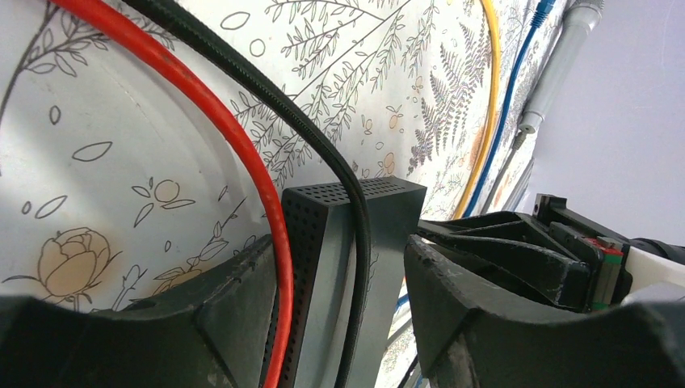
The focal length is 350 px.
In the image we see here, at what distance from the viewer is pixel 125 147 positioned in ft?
0.304

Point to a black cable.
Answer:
(283, 105)

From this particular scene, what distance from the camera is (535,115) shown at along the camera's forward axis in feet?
1.633

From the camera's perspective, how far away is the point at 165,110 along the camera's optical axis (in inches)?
3.87

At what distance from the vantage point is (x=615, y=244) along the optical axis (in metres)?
0.163

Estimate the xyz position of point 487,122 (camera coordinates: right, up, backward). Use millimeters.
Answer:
(154, 81, -371)

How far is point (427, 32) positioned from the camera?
20.6 cm

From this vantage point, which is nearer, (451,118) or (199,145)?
(199,145)

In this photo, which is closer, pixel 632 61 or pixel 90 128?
pixel 90 128

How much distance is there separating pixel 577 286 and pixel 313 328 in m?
0.122

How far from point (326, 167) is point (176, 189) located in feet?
0.244

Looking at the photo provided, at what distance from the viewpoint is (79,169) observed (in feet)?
0.281

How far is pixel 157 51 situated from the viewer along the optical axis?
0.290 ft

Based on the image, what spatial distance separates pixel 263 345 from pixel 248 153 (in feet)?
0.220

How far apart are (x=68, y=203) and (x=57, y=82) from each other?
0.029 metres

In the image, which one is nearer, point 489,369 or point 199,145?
point 489,369

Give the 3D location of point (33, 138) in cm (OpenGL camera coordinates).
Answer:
(-6.9, 1.3, -7.7)

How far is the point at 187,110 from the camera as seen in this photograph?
103mm

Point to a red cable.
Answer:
[210,106]
